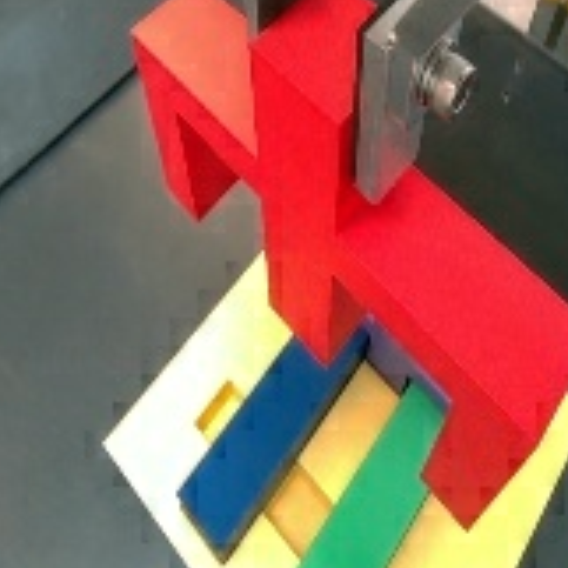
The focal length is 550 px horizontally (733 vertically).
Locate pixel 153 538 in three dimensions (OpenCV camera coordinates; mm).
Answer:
(-91, 133, 396)

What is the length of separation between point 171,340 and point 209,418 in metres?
0.08

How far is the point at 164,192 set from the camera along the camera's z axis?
50.3 centimetres

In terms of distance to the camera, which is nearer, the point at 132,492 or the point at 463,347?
the point at 463,347

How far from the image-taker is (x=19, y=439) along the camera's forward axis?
42.3cm

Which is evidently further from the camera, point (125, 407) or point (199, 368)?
point (125, 407)

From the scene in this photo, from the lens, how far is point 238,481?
329mm

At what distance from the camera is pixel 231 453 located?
335 mm

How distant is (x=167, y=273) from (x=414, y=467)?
24.3cm

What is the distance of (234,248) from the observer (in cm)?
48.1

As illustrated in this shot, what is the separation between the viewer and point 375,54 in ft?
0.36

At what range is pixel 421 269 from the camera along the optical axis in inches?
5.88

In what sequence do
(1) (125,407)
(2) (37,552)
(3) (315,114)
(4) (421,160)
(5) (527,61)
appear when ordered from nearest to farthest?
(3) (315,114), (5) (527,61), (2) (37,552), (1) (125,407), (4) (421,160)

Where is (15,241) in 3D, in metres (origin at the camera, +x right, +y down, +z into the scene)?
(-0.234, -0.028, 0.486)

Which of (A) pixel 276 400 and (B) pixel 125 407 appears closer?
(A) pixel 276 400

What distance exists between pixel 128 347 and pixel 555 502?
0.34 metres

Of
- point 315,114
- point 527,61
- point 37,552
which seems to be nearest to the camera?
point 315,114

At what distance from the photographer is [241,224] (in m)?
0.49

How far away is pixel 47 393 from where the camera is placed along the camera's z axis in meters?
0.43

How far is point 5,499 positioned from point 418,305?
0.37 meters

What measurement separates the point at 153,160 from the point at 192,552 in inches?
11.04

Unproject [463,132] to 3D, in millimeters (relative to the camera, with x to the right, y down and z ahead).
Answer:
(142, -90, 423)

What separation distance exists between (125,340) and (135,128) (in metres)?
0.17
